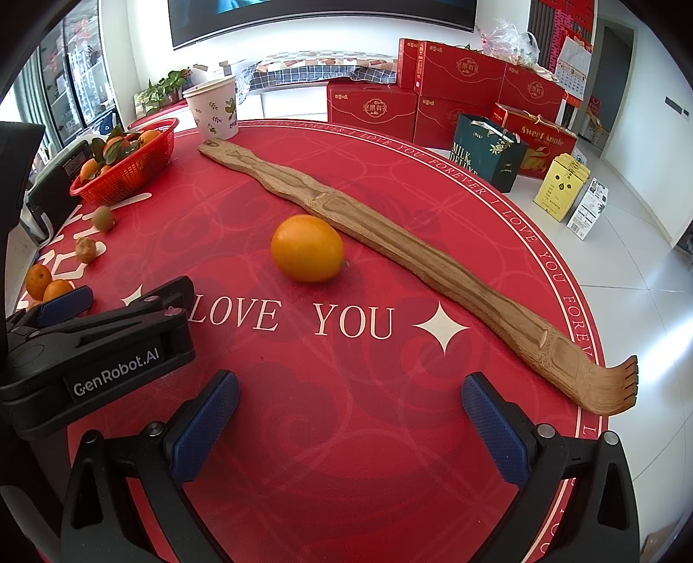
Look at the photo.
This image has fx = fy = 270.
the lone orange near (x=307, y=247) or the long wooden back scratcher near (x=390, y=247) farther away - the long wooden back scratcher
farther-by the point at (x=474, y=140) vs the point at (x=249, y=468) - 77 cm
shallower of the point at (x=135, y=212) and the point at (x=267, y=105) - the point at (x=135, y=212)
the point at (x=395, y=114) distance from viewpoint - 102 cm
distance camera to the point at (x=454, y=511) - 8 cm
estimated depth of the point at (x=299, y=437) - 10 cm
